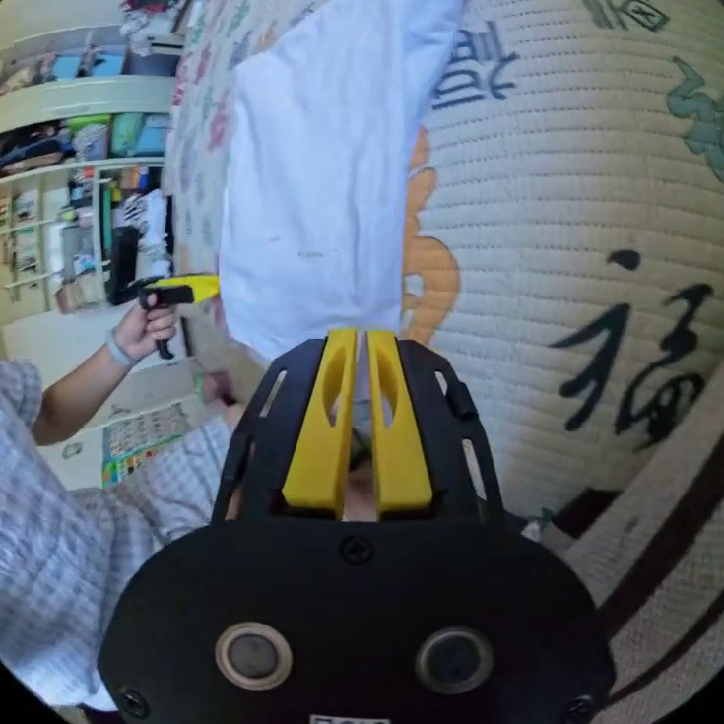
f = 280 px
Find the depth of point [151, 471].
38.3 cm
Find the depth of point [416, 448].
7.3 cm
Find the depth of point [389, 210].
17.9 cm
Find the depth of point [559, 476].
15.0 cm
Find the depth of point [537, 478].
16.2 cm
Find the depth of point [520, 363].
15.0 cm
